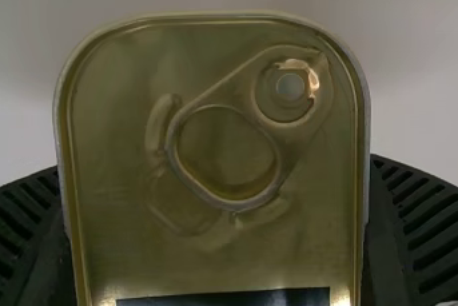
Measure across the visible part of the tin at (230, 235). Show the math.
Actual span: about 5.1 cm
Edges: (70, 235), (363, 235)
Apparent span = 363 - 70 = 293 px
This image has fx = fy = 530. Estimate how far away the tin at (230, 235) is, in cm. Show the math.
Distance from the camera = focal length * actual span / apparent span = 530 * 5.1 / 293 = 9.2 cm
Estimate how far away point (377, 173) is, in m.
0.107
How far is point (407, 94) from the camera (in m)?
0.176
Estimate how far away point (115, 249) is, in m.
0.091
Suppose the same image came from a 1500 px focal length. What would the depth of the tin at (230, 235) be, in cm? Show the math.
Distance from the camera = focal length * actual span / apparent span = 1500 * 5.1 / 293 = 26.1 cm
